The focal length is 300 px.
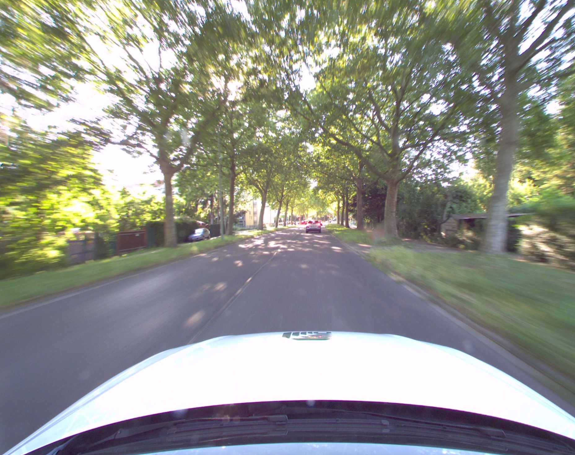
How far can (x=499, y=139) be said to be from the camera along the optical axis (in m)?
9.81

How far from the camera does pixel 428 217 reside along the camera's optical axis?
89.2 ft

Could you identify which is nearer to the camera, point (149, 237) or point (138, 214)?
point (149, 237)

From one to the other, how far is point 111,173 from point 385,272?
16246 millimetres

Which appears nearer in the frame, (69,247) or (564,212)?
(564,212)

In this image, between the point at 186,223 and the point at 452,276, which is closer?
the point at 452,276

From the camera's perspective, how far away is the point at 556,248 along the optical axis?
12.2 m

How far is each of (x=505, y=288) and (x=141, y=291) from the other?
7.56m

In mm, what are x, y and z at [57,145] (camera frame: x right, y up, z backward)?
(-7730, 2756, -10471)

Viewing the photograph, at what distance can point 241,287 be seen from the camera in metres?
7.21

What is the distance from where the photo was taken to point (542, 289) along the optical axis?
463 centimetres

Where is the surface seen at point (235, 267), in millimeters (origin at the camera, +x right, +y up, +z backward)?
(-1764, -1355, -10440)

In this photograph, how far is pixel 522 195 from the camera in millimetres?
33326

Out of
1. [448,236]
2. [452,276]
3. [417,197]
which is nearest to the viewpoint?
[452,276]

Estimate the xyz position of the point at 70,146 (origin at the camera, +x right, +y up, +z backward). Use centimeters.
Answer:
(-871, 323, -1249)

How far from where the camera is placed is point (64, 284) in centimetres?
761

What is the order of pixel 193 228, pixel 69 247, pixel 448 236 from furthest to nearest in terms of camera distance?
pixel 193 228 → pixel 448 236 → pixel 69 247

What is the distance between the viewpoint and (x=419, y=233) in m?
29.8

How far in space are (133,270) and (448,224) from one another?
23.1 meters

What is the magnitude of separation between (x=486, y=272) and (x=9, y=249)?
1887 cm

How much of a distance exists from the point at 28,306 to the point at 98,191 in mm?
11861

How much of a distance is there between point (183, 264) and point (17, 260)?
7957 mm

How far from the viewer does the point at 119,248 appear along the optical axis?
2332 cm
